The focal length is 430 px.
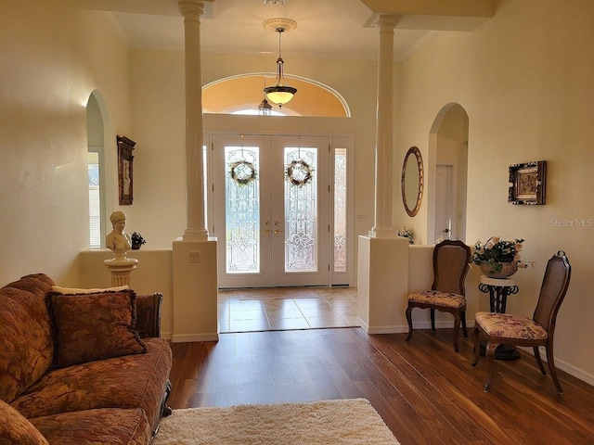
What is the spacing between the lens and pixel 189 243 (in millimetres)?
4301

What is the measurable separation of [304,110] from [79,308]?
5.56m

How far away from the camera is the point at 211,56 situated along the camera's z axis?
253 inches

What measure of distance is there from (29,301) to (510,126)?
4.31 meters

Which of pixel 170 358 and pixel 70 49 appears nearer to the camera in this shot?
pixel 170 358

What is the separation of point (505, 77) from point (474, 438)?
3437mm

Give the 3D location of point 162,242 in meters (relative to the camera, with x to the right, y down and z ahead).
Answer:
(-2.02, 0.30, 6.49)

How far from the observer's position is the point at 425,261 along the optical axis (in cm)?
465

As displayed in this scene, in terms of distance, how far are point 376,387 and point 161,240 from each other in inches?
169

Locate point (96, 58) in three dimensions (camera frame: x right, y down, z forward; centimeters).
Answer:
(-222, -181, 476)

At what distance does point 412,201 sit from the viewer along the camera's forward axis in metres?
6.61

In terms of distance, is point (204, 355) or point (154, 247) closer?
point (204, 355)

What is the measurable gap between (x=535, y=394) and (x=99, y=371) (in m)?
2.95

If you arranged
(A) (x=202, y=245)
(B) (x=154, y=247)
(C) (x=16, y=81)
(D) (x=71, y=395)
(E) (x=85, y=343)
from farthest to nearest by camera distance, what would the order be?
(B) (x=154, y=247)
(A) (x=202, y=245)
(C) (x=16, y=81)
(E) (x=85, y=343)
(D) (x=71, y=395)

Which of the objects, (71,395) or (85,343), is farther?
(85,343)

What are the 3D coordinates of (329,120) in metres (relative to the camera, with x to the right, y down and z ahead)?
(0.51, -1.60, 6.81)

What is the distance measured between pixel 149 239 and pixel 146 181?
871 mm

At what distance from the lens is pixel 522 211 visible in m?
4.14

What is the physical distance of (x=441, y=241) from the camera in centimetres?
462

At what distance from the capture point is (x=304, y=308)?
18.3 feet

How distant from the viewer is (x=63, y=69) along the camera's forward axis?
3.80 meters

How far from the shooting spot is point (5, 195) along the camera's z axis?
2.84 m

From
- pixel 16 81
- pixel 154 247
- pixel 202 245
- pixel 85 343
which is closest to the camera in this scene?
pixel 85 343
